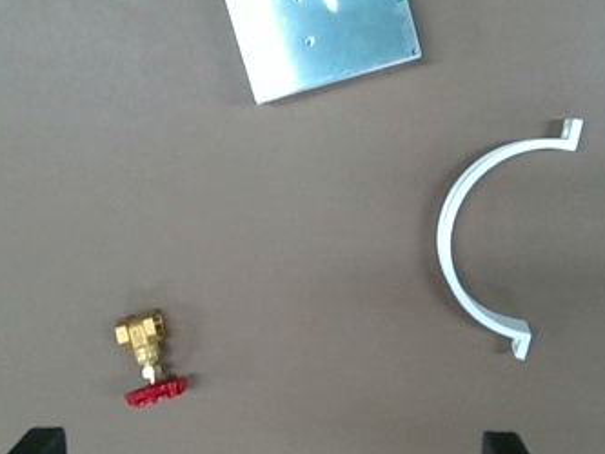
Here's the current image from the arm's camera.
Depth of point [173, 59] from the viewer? 56.9 cm
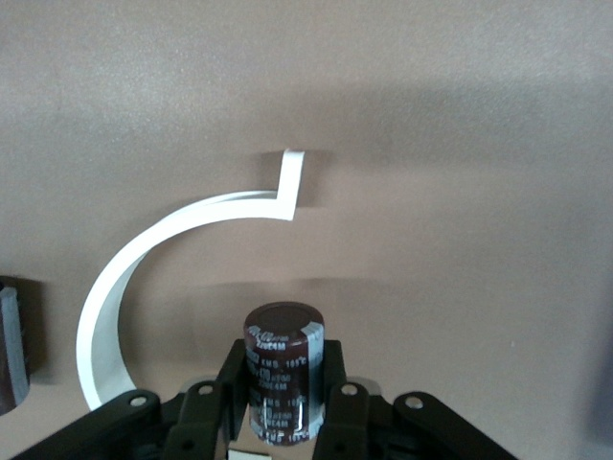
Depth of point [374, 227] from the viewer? 16.8 cm
